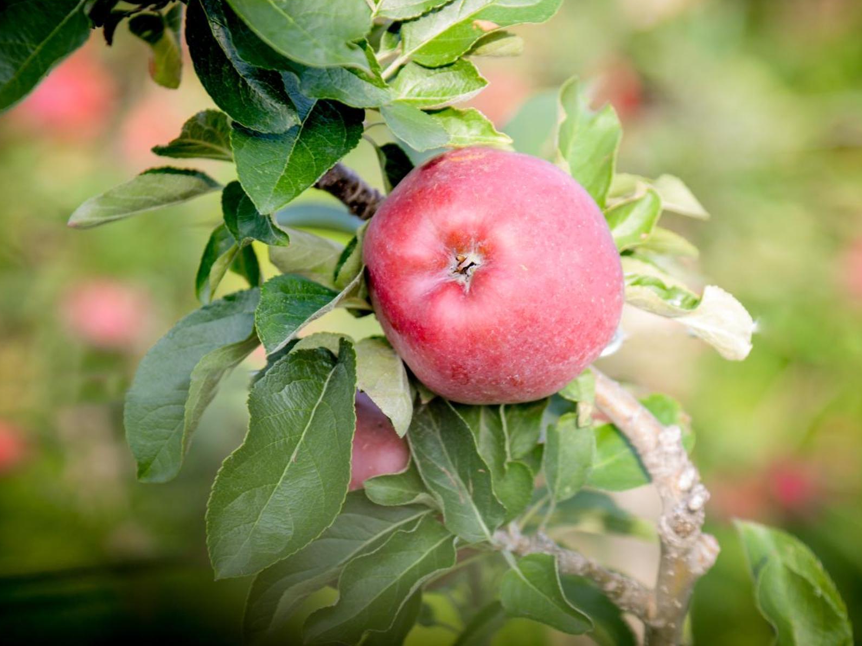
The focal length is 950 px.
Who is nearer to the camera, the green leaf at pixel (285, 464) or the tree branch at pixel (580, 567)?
The green leaf sits closer.
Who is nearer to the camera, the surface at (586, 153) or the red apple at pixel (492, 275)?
The red apple at pixel (492, 275) sits closer.
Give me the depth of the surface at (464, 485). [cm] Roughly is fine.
Close to 29 cm.
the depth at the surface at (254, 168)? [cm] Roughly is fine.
25 cm, roughly.
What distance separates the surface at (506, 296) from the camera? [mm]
About 264 mm from the camera.
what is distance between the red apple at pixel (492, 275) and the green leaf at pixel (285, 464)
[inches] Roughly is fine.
Around 3 in, point to point.
